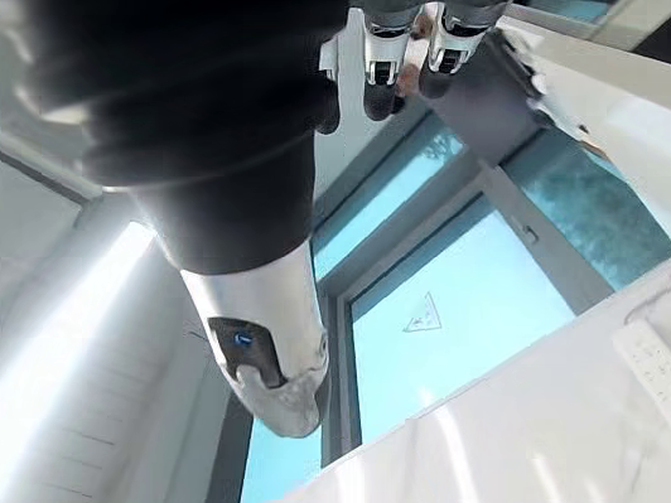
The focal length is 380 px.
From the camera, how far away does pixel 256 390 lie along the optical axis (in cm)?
7.9

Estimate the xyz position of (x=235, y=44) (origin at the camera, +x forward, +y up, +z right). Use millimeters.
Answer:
(44, 24, -12)

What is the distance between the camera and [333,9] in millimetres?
49

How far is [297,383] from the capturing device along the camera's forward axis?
0.257ft

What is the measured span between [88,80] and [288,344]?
0.053 m

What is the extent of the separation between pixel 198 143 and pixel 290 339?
0.042m

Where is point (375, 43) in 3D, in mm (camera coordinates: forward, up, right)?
(145, 79, 15)

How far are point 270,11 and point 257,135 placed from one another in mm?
14

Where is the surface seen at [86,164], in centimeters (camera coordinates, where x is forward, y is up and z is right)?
(5.1, 1.2, -3.5)

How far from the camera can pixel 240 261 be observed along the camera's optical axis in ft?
0.215

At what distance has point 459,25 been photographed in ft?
0.353

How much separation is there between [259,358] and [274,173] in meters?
0.038

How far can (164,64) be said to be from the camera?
0.043m

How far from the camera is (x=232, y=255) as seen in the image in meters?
0.065

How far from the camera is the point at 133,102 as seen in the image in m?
0.045

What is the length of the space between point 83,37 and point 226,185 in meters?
0.023

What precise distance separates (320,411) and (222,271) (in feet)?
0.144

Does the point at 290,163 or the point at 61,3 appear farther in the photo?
the point at 290,163

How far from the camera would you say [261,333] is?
0.072m
